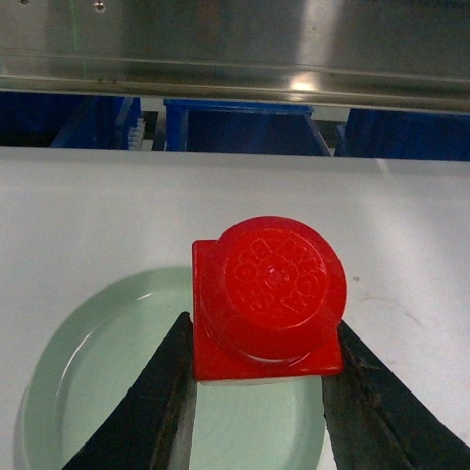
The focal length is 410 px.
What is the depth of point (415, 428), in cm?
6.5
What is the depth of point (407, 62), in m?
0.35
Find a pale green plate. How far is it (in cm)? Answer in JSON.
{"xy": [83, 377], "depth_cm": 25.9}
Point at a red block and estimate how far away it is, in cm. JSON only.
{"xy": [266, 299], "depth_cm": 7.4}
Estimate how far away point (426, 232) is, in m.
0.39
